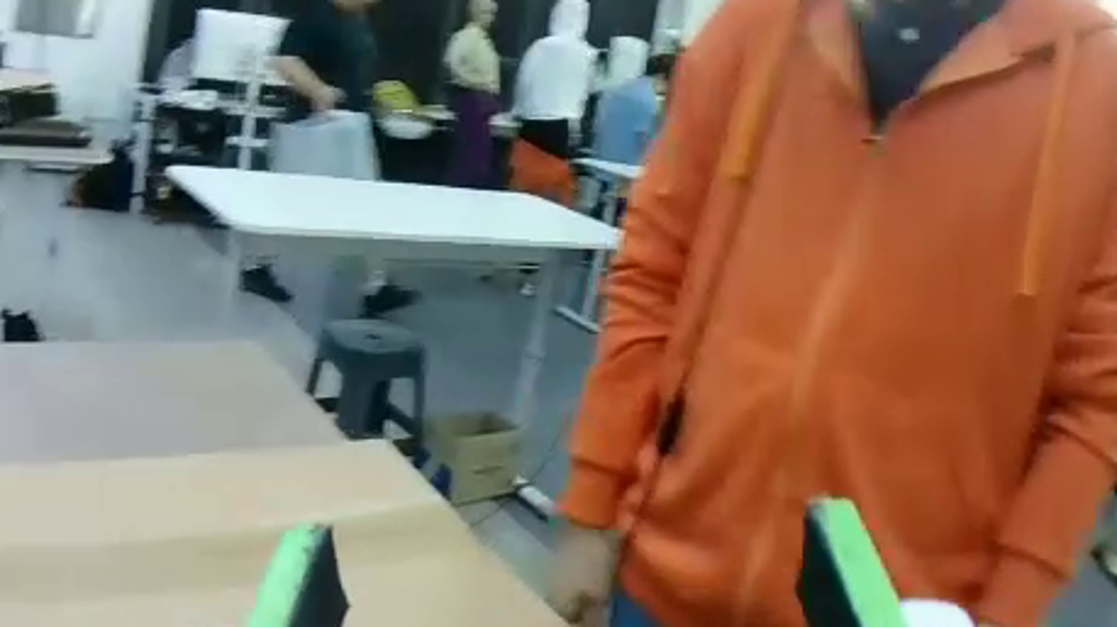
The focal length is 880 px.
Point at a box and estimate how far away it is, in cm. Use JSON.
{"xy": [476, 445], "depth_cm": 241.6}
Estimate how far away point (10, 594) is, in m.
0.375
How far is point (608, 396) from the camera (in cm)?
67.5
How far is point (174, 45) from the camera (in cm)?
464.3
